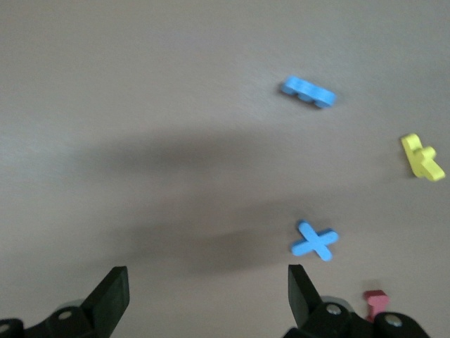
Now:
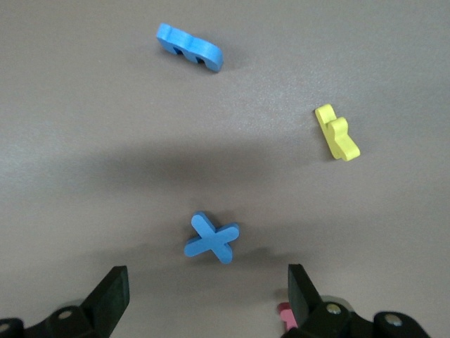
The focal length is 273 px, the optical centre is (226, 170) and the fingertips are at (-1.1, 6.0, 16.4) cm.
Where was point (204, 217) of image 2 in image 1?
[309, 225]
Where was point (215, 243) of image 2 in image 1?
[318, 244]
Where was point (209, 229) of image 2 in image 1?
[314, 234]
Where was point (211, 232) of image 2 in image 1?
[315, 236]
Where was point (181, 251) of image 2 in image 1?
[288, 251]
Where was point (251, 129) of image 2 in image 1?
[346, 153]
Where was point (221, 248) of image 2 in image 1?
[322, 248]
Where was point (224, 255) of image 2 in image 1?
[325, 254]
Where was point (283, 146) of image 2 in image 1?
[372, 166]
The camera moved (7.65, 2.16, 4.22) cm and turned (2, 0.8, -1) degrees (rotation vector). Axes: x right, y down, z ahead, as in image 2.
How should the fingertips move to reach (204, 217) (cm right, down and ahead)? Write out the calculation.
Match in image 1: (309, 225)
Lens distortion: small
Corrected for the turn = (309, 225) rotated by (-2, -0.8, 1) degrees = (304, 236)
Disparity in x = 304 − 204 = 100 px
Pixels from centre = 304 − 226 = 78 px
Depth = (focal length × move right − pixels from centre × move ahead) / disparity = (273 × 7.65 − 78 × 4.22) / 100 = (2088.45 − 329.16) / 100 = 1759.29 / 100 = 17.6 cm
Right of the camera = (x − centre x) × depth / focal length = (204 − 226) × 17.6 / 273 = -1.4 cm
Down from the camera = (y − centre y) × depth / focal length = (217 − 170) × 17.6 / 273 = 3.0 cm
Offset = (right, down, depth) − fingertips = (-1.4, 3.0, 17.6) − (-1.1, 6.0, 16.4) = (-0.3, -3.0, 1.2) cm
Between the fingers? no
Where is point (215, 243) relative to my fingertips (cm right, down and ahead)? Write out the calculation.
Match in image 1: (318, 244)
Lens distortion: small
Corrected for the turn = (318, 244) rotated by (-2, -0.8, 1) degrees = (313, 256)
Disparity in x = 313 − 215 = 98 px
Pixels from centre = 313 − 226 = 87 px
Depth = (focal length × move right − pixels from centre × move ahead) / disparity = (273 × 7.65 − 87 × 4.22) / 98 = (2088.45 − 367.14) / 98 = 1721.31 / 98 = 17.6 cm
Right of the camera = (x − centre x) × depth / focal length = (215 − 226) × 17.6 / 273 = -0.7 cm
Down from the camera = (y − centre y) × depth / focal length = (243 − 170) × 17.6 / 273 = 4.7 cm
Offset = (right, down, depth) − fingertips = (-0.7, 4.7, 17.6) − (-1.1, 6.0, 16.4) = (0.4, -1.3, 1.2) cm
Between the fingers? maybe
